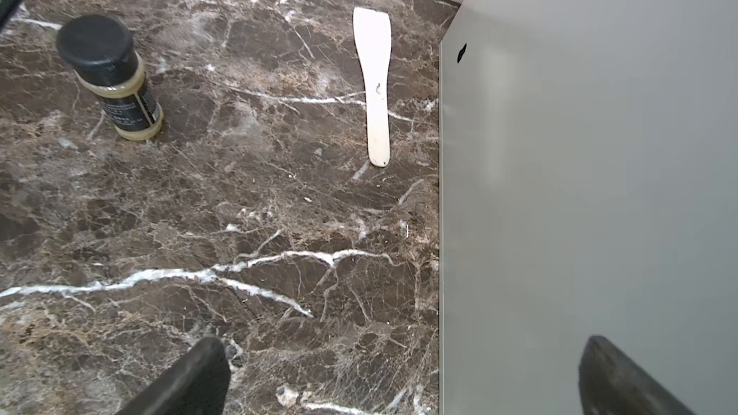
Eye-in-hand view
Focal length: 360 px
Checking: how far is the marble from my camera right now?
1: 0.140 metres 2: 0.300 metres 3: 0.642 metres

2: 0.300 metres

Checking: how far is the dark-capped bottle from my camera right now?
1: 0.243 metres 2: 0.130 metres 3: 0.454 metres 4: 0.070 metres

1: 0.243 metres

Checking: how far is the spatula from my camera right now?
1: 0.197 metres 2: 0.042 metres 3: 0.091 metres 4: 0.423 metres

4: 0.423 metres

